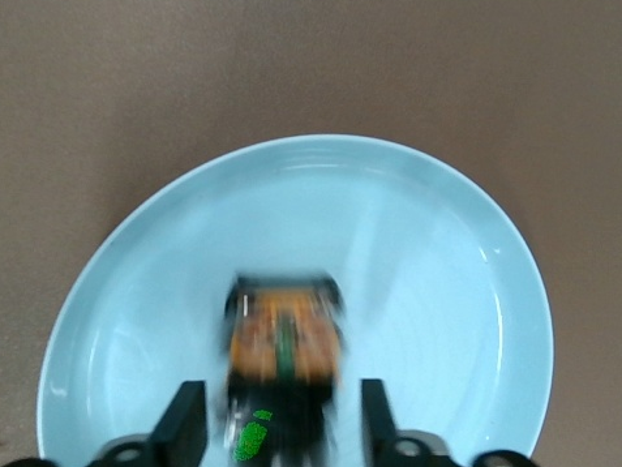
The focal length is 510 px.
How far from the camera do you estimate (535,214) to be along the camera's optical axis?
0.206 m

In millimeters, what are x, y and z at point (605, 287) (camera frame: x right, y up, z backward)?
(130, -24, -222)

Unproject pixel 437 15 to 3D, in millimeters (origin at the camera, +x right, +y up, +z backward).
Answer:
(46, 80, -181)

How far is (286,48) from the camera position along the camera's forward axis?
6.73 inches

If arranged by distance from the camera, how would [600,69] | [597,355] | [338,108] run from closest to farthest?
[338,108] → [600,69] → [597,355]

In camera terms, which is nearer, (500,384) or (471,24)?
(471,24)

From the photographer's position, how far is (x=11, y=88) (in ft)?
0.506

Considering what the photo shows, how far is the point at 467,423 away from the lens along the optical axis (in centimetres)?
21.3

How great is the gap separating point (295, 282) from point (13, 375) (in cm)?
9.9

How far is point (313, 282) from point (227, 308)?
0.105 ft

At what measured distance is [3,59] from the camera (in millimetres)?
152

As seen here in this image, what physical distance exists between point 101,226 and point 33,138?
0.112 ft

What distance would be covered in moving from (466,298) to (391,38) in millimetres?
103

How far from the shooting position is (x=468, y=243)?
0.191 meters

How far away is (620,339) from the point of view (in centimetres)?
22.9

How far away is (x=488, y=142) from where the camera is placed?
19.5 cm

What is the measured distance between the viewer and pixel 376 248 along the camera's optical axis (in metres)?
0.187

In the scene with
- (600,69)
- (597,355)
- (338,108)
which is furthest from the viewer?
(597,355)

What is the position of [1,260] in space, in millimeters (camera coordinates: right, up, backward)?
(-100, -9, -163)

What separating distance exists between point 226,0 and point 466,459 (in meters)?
0.201

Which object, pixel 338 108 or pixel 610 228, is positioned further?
pixel 610 228

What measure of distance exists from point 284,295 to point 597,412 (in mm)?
166

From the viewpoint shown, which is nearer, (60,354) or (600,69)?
(60,354)
